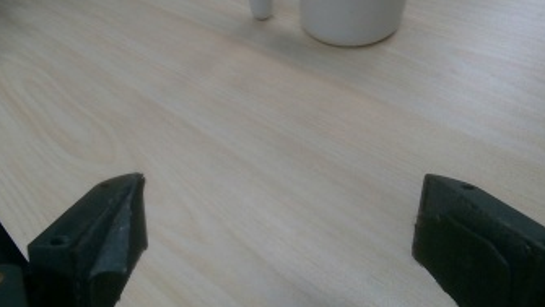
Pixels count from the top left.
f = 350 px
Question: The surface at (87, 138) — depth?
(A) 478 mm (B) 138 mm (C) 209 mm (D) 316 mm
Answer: C

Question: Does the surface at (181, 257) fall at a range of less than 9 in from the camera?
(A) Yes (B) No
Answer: A

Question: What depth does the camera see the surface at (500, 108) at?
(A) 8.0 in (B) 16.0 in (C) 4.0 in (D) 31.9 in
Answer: A

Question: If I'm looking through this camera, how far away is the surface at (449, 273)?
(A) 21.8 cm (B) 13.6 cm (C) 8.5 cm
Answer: C

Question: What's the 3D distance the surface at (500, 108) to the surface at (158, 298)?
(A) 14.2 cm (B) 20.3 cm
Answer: B

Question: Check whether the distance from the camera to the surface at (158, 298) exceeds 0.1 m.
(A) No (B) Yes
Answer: B

